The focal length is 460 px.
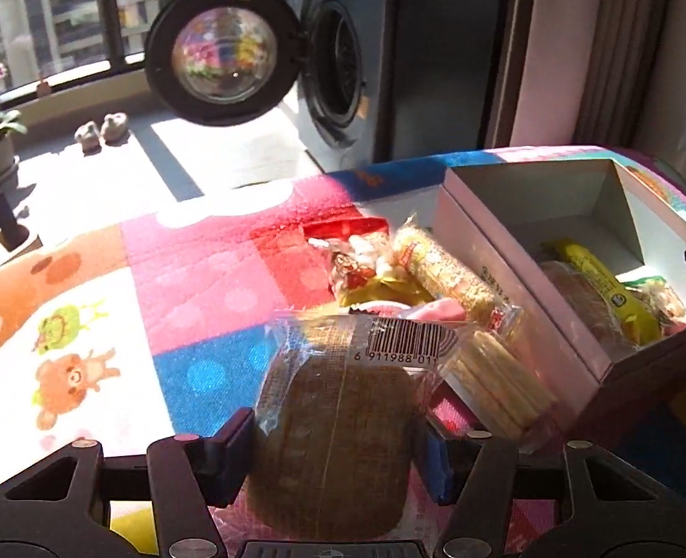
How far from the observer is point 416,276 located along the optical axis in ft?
1.066

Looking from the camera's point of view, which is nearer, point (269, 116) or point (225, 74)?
point (225, 74)

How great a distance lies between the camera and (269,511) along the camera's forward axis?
11.6 cm

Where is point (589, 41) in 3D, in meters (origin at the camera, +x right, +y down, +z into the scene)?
(0.353, -0.344, 0.539)

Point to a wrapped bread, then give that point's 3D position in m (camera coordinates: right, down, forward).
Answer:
[347, 427], at (0.001, 0.040, 0.123)

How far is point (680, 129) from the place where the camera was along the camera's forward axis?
624 mm

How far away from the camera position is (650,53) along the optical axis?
63.2 centimetres

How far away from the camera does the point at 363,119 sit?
111.6 centimetres

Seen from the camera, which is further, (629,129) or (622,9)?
(629,129)

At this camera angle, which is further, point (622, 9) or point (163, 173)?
point (163, 173)

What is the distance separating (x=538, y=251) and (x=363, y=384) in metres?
0.292

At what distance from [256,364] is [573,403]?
0.627 feet

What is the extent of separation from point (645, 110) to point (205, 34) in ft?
4.028

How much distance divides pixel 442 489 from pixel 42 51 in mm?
2458

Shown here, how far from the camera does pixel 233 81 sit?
141.7 centimetres

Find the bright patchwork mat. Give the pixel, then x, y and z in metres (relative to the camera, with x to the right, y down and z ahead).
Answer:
[179, 290], at (-0.118, 0.008, 0.323)

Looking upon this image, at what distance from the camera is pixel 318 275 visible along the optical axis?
0.346 m

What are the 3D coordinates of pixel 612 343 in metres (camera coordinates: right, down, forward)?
(0.171, 0.038, 0.259)

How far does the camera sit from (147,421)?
0.802 ft
